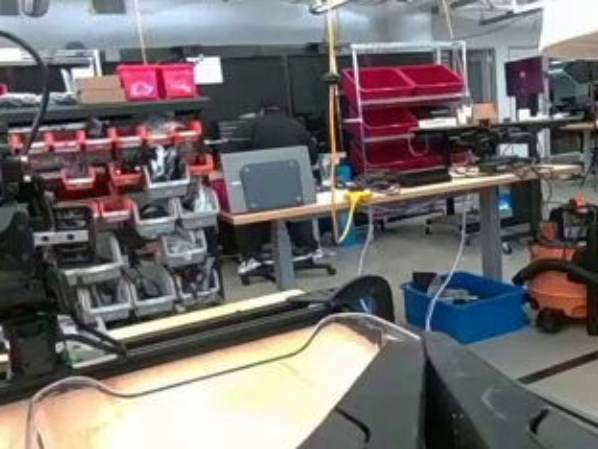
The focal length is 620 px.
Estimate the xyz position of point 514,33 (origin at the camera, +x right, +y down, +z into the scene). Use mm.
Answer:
(1707, -1504, 4788)

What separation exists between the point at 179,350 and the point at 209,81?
3151 millimetres

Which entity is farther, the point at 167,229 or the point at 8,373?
the point at 167,229

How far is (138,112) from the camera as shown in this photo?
2.041 metres

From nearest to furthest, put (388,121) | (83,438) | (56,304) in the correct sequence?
(83,438), (56,304), (388,121)

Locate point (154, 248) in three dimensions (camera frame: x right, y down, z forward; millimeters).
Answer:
(-481, 83, 2149)

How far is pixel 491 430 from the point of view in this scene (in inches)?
2.62

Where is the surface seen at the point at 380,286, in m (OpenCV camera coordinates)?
(0.112, 0.084, 0.830)

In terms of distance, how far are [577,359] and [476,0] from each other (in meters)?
3.289

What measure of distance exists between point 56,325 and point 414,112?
3669 mm

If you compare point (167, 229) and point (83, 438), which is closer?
point (83, 438)

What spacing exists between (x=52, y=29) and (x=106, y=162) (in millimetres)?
2415

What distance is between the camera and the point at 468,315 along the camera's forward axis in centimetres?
253.5

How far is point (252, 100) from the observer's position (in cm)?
386.0

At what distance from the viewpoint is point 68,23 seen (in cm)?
416.7

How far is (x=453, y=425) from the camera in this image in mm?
78

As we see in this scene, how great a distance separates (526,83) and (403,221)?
124.2cm

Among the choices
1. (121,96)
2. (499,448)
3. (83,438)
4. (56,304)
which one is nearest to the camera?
(499,448)

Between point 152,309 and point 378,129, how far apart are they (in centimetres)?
231.2

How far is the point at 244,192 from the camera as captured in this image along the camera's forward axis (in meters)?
2.200

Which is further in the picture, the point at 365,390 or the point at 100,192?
the point at 100,192

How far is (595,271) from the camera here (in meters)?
2.503

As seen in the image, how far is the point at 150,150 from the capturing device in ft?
6.993
